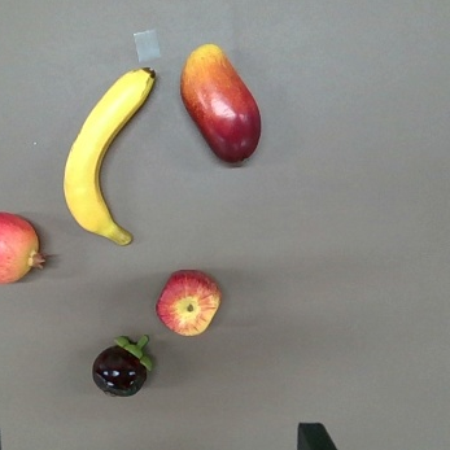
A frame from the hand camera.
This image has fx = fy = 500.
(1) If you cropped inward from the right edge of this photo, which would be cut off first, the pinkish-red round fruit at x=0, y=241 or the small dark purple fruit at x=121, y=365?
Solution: The small dark purple fruit.
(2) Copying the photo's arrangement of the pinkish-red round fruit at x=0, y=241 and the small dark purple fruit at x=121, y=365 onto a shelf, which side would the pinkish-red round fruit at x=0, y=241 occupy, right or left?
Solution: Left.
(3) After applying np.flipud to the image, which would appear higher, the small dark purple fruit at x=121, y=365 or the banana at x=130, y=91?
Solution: The small dark purple fruit.
